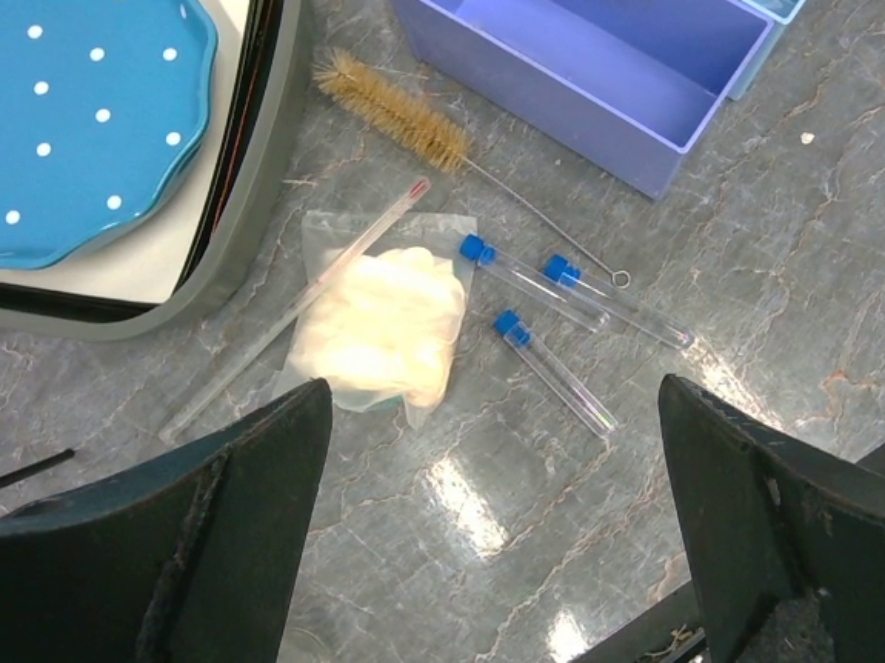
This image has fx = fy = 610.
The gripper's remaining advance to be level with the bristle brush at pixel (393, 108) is 216 millimetres.
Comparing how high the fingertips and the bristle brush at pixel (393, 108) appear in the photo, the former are lower.
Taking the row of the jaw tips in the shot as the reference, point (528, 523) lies below it.
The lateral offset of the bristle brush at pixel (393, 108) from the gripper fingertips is 57 millimetres left.
